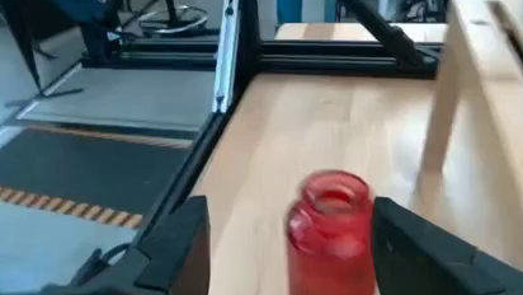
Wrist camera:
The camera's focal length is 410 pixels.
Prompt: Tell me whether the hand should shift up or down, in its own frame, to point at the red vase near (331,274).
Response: Shift down.

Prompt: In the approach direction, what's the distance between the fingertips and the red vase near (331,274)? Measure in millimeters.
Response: Something like 77 millimeters.

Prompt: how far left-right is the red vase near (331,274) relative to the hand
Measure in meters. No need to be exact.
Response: Approximately 0.03 meters to the right.

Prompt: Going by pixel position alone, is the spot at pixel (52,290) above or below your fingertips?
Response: The spot at pixel (52,290) appears below the fingertips in the frame.

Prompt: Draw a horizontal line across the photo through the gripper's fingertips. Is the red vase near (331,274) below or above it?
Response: In the photo, the red vase near (331,274) is below the gripper's fingertips.

